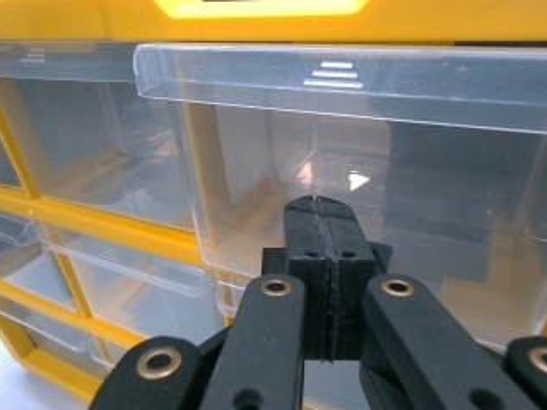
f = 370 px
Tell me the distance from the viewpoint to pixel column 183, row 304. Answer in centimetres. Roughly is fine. 20 cm from the camera.
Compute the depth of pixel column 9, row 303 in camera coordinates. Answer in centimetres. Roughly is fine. That's 30 cm.
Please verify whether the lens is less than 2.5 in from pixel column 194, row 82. Nope.
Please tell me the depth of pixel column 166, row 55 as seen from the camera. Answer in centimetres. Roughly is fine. Around 11 cm.
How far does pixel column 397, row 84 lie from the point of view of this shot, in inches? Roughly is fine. Looks like 3 in.
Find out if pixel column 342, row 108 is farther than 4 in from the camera Nope.
